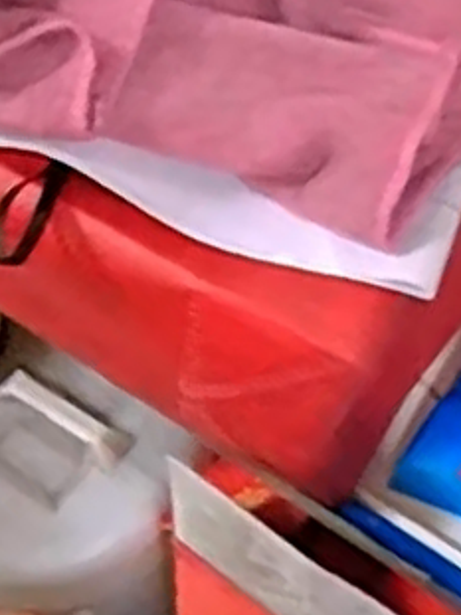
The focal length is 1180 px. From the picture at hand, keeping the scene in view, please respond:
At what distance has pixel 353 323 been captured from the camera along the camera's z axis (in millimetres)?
439

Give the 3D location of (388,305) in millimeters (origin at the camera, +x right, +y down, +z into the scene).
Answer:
(59, -1, 437)

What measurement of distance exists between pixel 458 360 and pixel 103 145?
0.232m

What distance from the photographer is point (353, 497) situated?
544 millimetres

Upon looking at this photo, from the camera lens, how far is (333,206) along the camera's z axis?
0.441m

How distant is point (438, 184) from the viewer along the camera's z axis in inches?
17.71

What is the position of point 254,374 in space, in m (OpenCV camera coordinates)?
(0.009, 0.026, 0.457)

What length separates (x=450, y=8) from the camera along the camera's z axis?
0.490 m

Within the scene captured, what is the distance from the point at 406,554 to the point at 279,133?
209mm

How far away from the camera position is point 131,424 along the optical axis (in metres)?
0.844

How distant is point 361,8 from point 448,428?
203 mm

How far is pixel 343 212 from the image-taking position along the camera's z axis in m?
0.436

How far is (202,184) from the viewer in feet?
1.475

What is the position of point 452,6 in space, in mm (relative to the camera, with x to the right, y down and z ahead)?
(92, -124, 491)

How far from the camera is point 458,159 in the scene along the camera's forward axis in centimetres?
45.6

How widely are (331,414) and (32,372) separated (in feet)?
1.436

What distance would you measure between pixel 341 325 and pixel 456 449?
0.145 metres
